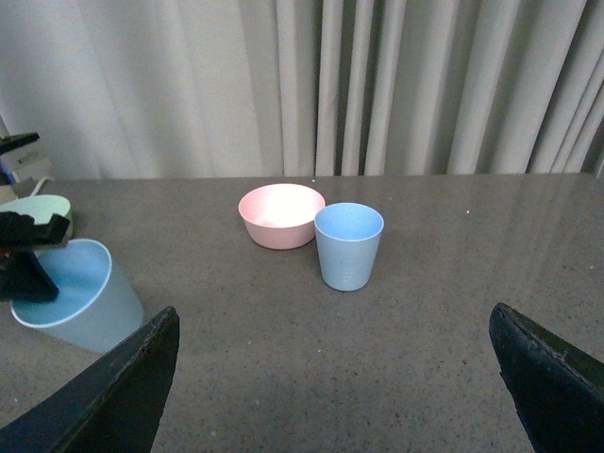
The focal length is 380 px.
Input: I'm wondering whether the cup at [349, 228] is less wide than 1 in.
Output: No.
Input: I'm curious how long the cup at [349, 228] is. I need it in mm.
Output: My estimate is 103 mm.
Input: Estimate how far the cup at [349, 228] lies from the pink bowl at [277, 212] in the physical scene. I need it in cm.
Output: Close to 15.5 cm.
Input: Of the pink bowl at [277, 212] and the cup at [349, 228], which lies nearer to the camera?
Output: It looks like the cup is nearer.
